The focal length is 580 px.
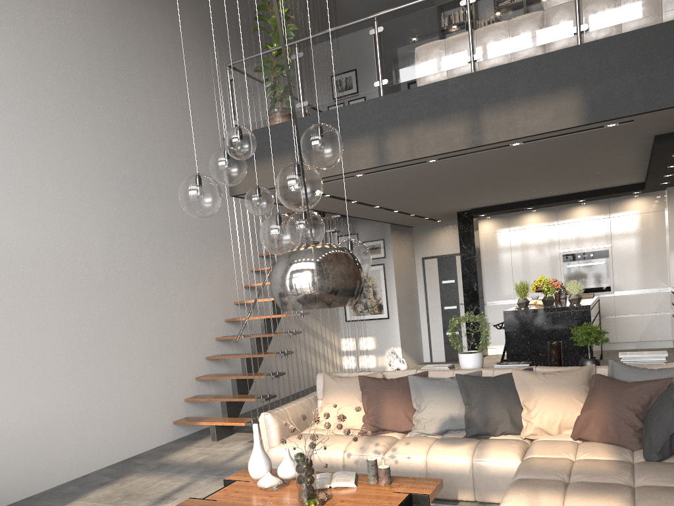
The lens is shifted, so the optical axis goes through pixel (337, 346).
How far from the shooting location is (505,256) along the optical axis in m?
9.44

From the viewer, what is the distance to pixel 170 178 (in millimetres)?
6943

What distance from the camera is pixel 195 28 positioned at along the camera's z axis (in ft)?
24.6

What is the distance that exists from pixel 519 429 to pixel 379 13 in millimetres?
3832

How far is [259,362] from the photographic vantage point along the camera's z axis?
7.35 m

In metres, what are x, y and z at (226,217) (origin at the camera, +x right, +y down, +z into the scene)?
(-1.52, -1.77, 7.88)

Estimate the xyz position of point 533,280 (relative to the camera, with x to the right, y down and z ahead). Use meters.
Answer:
(3.17, -1.07, 9.29)

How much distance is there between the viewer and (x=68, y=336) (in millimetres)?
5591

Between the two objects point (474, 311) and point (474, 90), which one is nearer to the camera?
point (474, 90)

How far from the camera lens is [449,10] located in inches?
193

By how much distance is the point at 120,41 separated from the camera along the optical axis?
6337 millimetres

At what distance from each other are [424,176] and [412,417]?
275cm

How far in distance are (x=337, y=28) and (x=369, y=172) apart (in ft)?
4.38

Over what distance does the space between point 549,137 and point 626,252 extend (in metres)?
4.63

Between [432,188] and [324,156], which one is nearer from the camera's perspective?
[324,156]

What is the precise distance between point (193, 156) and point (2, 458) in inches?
168

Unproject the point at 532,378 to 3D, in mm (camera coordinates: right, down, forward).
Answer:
(1440, 232, 4236)

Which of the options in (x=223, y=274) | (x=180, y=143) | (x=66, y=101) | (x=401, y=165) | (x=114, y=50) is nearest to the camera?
(x=401, y=165)

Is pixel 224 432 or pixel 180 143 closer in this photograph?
pixel 224 432

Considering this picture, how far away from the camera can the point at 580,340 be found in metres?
4.61

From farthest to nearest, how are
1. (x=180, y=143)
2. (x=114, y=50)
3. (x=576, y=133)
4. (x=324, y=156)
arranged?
(x=180, y=143)
(x=114, y=50)
(x=576, y=133)
(x=324, y=156)

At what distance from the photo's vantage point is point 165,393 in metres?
6.71

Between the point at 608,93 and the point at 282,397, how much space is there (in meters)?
6.05
